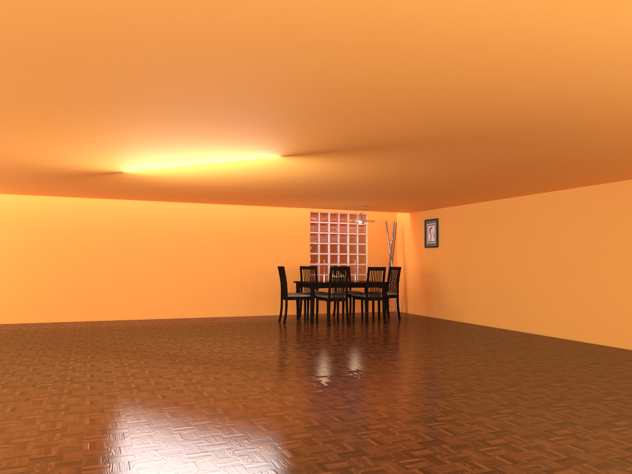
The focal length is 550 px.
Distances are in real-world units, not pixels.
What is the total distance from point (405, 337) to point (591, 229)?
2.36m

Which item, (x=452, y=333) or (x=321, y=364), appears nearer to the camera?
(x=321, y=364)

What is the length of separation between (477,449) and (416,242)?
22.2ft

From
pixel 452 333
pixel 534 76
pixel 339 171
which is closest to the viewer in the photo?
pixel 534 76

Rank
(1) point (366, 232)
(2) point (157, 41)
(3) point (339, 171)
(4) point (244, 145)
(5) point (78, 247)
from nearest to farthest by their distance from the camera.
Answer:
(2) point (157, 41)
(4) point (244, 145)
(3) point (339, 171)
(5) point (78, 247)
(1) point (366, 232)

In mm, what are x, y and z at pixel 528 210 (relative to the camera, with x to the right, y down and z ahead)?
(2654, -335, 6831)

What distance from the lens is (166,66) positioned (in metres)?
2.42

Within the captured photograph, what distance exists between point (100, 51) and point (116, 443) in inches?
69.4

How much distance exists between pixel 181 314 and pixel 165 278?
1.99 ft

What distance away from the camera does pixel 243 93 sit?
110 inches

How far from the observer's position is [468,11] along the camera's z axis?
73.5 inches

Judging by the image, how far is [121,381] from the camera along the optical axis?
3890mm

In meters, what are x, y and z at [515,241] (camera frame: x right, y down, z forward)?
(2.56, 0.06, 7.04)

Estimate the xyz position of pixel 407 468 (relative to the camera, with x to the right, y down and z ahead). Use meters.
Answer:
(0.38, 0.96, 2.28)

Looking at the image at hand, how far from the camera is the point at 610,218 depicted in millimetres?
5744

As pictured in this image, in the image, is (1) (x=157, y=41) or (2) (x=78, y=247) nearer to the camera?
(1) (x=157, y=41)

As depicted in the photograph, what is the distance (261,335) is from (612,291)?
3834 mm

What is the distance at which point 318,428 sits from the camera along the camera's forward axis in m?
2.82

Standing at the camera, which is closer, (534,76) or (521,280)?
(534,76)

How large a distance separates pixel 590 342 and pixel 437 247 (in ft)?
10.0

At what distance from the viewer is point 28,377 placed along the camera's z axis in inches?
158

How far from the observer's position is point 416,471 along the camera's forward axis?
2.25 metres

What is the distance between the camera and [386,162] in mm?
4685
